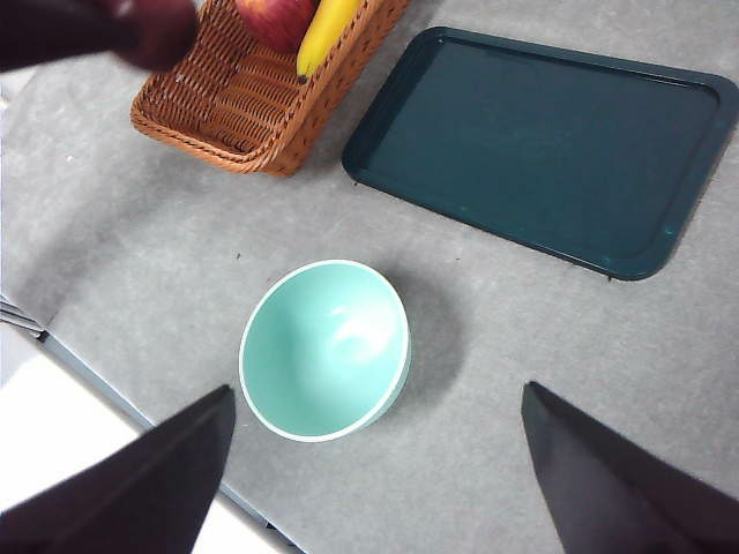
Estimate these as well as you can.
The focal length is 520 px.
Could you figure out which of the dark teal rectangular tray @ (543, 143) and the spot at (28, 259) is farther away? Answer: spot at (28, 259)
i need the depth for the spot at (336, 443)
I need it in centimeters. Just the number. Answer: 36.7
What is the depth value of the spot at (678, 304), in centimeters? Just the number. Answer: 32.1
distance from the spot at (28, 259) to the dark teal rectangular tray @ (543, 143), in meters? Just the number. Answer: 0.539
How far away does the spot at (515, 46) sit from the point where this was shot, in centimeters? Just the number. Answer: 43.3
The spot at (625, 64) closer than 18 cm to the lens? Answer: No.
